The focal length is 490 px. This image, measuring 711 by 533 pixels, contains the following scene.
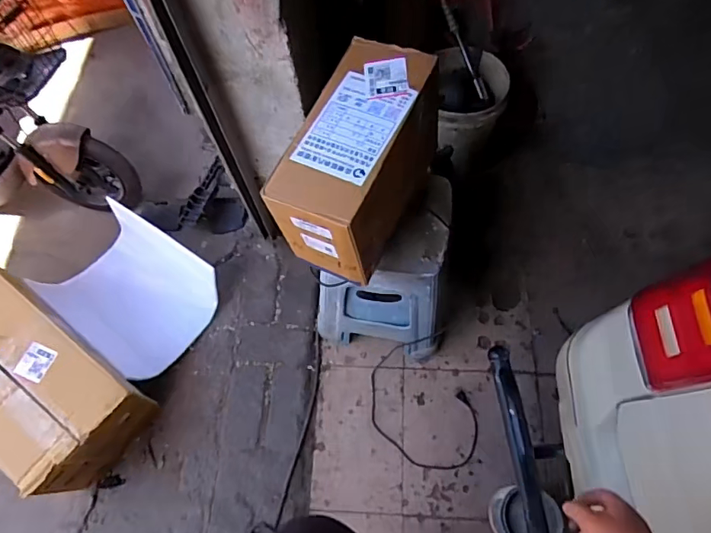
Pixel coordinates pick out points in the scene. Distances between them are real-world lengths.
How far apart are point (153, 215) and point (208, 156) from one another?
29.3 centimetres

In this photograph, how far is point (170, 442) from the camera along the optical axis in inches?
55.49

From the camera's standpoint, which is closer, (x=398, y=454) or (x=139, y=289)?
(x=398, y=454)

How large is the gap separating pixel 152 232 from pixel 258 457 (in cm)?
76.4

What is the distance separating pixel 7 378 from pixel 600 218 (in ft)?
5.976

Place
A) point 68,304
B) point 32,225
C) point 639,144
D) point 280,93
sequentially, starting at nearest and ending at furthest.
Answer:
1. point 280,93
2. point 68,304
3. point 32,225
4. point 639,144

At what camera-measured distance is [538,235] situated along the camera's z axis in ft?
5.343

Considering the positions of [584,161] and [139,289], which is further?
[584,161]

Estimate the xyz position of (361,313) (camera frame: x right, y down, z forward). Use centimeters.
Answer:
(1.6, 12.8, 134.4)

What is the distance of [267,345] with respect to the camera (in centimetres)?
150.4

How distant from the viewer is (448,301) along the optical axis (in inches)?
62.21

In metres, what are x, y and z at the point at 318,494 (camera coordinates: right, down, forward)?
(-0.101, 0.616, 1.332)

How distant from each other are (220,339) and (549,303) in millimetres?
1026

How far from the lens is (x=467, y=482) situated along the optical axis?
1355 mm

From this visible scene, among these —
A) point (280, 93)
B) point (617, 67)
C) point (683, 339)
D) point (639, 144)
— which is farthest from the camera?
point (617, 67)

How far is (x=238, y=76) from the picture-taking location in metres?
1.083

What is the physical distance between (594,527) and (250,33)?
0.993m

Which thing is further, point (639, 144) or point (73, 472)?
point (639, 144)

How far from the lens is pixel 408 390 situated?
1459mm

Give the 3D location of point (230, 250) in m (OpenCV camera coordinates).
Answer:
(-0.418, -0.052, 1.653)

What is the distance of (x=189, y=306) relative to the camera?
5.047 feet

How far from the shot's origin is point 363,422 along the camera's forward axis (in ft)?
4.659

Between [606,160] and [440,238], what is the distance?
107.2cm
